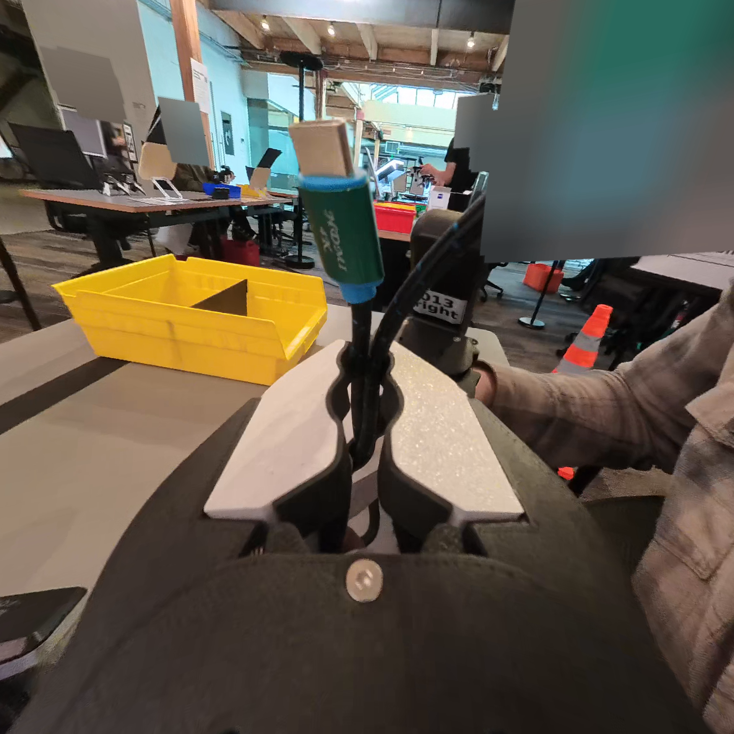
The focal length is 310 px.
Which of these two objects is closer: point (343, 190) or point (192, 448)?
point (343, 190)

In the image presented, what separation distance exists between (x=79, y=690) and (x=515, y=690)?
5.8 cm

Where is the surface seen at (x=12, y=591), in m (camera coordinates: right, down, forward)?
(-0.233, 0.148, 0.202)

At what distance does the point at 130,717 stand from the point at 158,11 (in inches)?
314.21

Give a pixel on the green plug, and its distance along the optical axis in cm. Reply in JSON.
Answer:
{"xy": [341, 234], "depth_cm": 7.8}

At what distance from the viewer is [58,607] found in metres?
0.17

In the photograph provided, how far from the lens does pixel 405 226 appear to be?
1.66 m

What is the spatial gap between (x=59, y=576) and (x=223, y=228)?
3681mm

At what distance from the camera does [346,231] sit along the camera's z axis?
0.256ft

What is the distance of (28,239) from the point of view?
357.7 centimetres

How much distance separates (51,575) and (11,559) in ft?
0.11

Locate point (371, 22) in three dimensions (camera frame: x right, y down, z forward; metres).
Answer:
(0.045, -3.513, 3.142)

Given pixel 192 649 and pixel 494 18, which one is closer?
pixel 192 649

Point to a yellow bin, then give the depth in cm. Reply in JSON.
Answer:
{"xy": [190, 317], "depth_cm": 37.0}

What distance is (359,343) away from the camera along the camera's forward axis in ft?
0.36

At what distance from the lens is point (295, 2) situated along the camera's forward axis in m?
3.17

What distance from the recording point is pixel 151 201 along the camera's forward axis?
2.03 m

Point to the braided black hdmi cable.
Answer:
[360,397]

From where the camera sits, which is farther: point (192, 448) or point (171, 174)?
point (171, 174)

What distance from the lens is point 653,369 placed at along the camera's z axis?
0.30 metres
